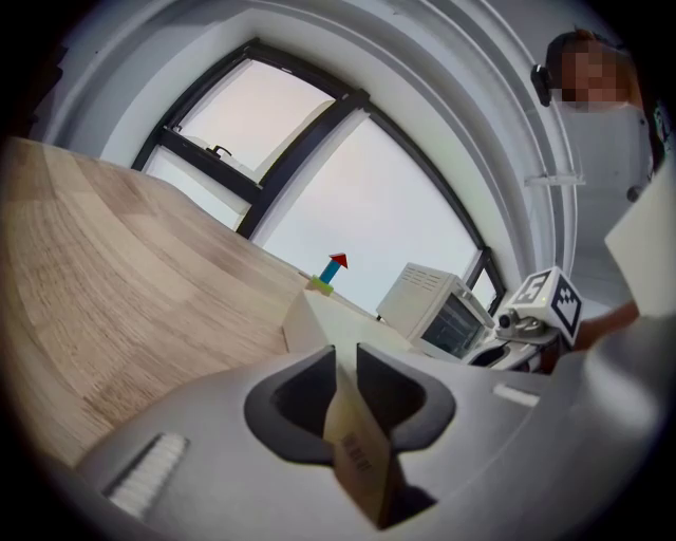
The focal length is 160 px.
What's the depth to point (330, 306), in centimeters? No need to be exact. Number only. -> 18
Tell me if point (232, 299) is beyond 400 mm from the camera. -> no
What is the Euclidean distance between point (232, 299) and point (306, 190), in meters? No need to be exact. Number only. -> 0.79
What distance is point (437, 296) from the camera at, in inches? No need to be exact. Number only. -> 16
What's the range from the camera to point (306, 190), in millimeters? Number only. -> 813
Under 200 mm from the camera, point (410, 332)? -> no
